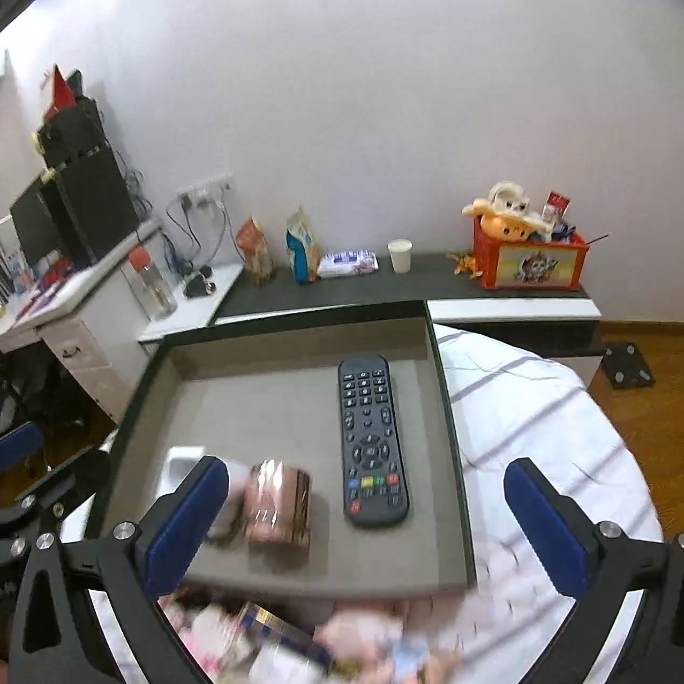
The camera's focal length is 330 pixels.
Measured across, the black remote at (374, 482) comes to 0.04m.
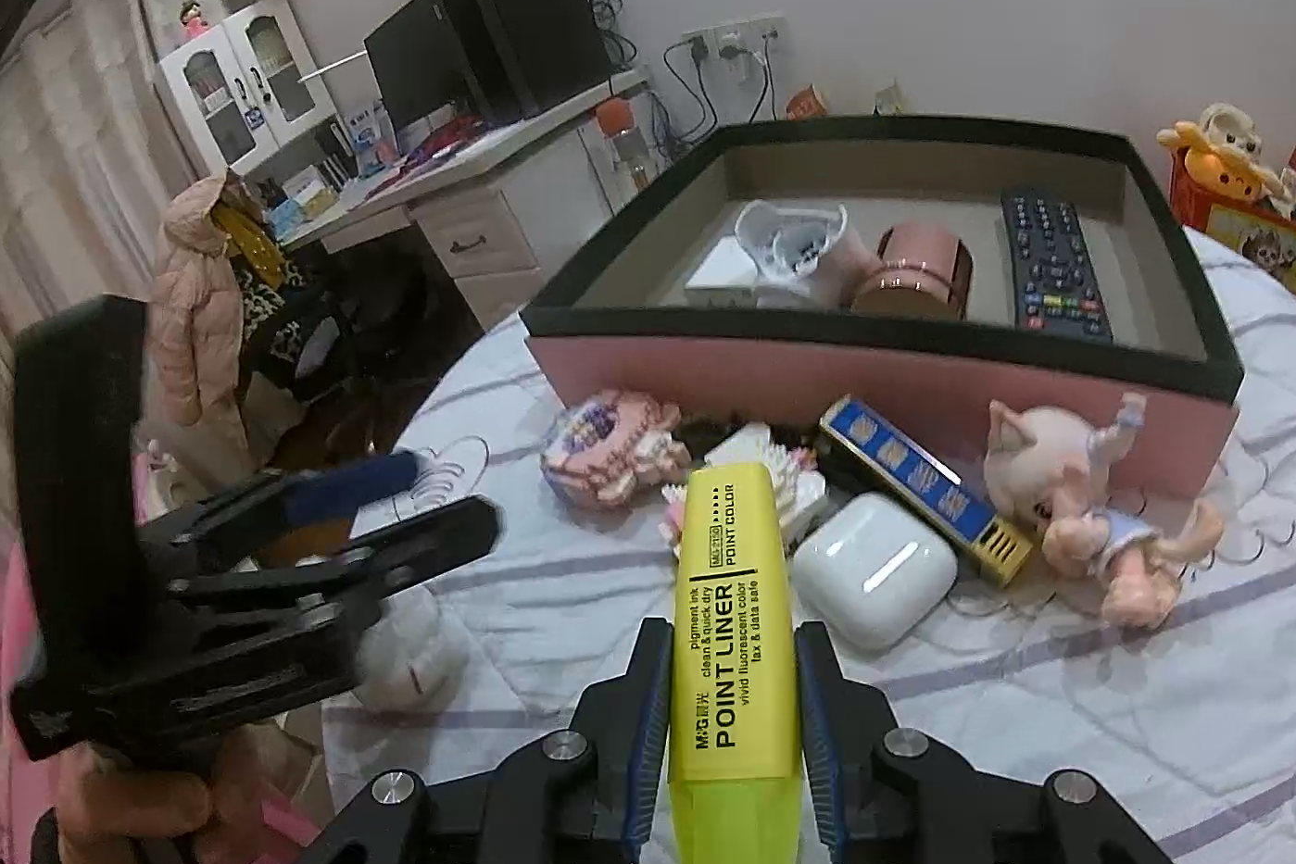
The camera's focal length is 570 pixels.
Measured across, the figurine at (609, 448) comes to 0.06m.
